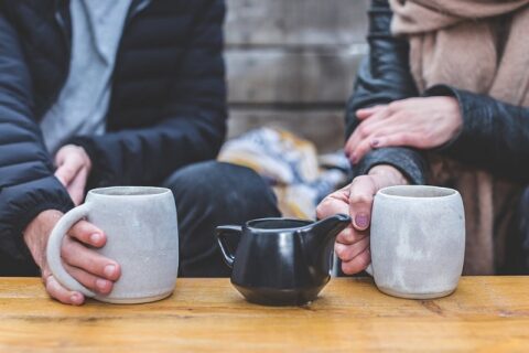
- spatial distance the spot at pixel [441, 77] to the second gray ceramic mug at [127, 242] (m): 0.7
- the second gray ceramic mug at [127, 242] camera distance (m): 1.2
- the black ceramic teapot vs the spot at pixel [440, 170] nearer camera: black ceramic teapot
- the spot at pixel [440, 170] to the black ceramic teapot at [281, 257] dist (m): 0.6
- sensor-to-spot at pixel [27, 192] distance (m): 1.4
